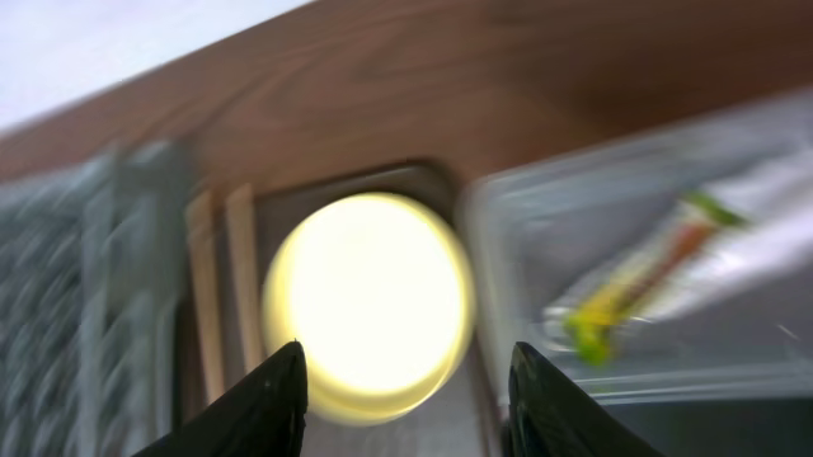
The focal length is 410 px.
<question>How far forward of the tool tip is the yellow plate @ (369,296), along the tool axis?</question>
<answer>23.3 cm</answer>
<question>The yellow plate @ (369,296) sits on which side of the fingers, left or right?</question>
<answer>left</answer>
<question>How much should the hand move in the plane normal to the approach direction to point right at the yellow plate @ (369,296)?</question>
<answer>3.1 cm left, then 13.5 cm down</answer>
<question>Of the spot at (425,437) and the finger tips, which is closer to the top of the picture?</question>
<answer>the finger tips</answer>
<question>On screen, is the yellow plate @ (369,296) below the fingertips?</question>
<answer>no</answer>
